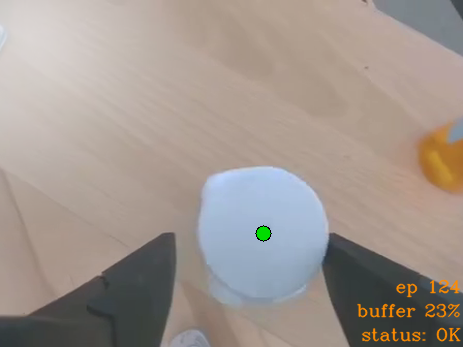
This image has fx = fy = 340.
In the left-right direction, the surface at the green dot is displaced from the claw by 0.2 cm to the right.
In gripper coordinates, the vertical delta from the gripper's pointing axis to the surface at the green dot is 0.9 cm up.
